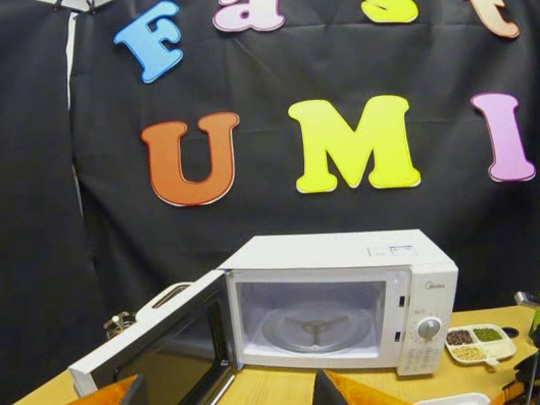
[request] Is the distance from the camera to pixel (505, 175) greater than the distance to pixel (143, 92)?
[reply] No.
[request] Please verify whether the lens is less than 50 centimetres from pixel (203, 220).
[reply] No.
[request] Pixel (231, 73) — depth?
[reply] 89.0 centimetres.
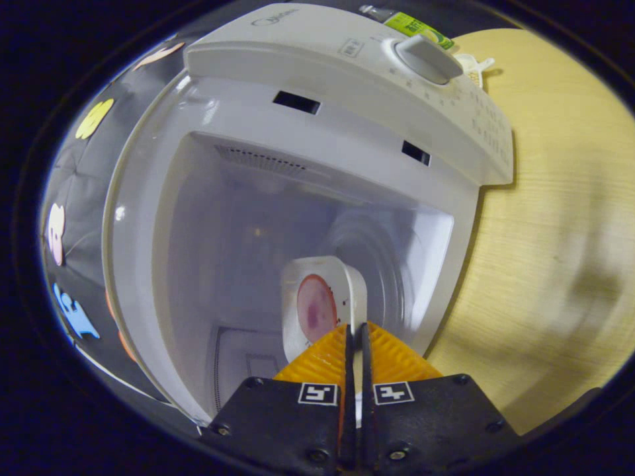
[request] Is the distance from the camera to pixel (456, 119) greater than the distance to pixel (528, 223)?
[reply] No.
[request] Please verify whether the lens is less than 25 centimetres from pixel (493, 262).
[reply] Yes.
[request] Pixel (420, 308) — depth?
[reply] 15.7 centimetres.
